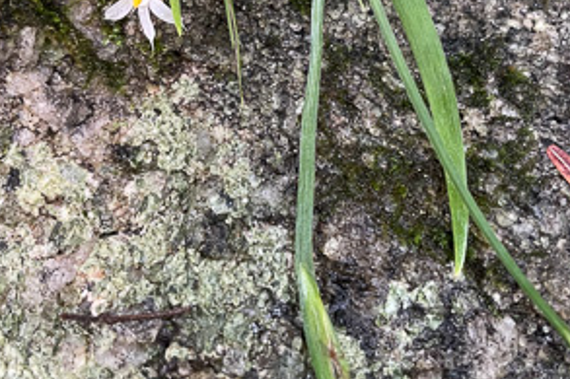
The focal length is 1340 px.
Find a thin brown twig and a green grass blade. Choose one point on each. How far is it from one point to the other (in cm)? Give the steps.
Thin brown twig: at (127, 315), depth ≈ 17.4 cm
Green grass blade: at (306, 201), depth ≈ 17.1 cm
Difference in the image plane ≈ 2.8 cm
Depth difference = 17.4 − 17.1 = 0.3 cm
Total distance = √(difference in the image plane² + depth difference²) = √(2.8² + 0.3²) = 2.8 cm
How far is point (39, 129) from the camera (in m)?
0.182
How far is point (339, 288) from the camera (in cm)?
17.7
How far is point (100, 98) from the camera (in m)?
0.185
